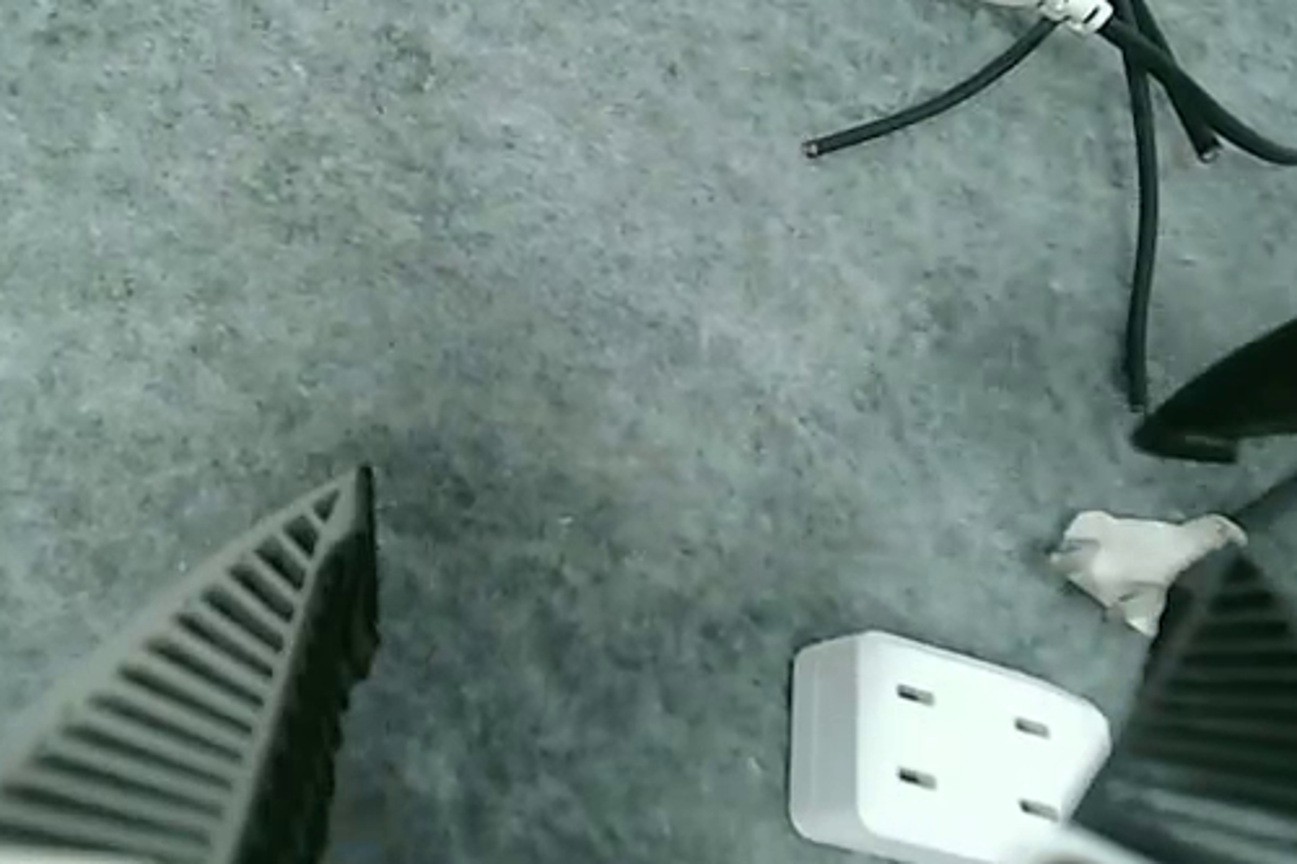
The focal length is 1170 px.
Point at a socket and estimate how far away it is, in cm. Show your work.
Position in the image: (942, 748)
Edges: (911, 863), (964, 655)
Size in pixels = √((964 − 911)² + (863 − 655)²) = 215 px
Physical size ≈ 3.2 cm
Distance from the camera = focal length × physical size ÷ size in pixels = 1170 × 3.2 ÷ 215 = 17.4 cm
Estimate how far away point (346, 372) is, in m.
0.187
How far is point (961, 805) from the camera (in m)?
0.171
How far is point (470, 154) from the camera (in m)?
0.215
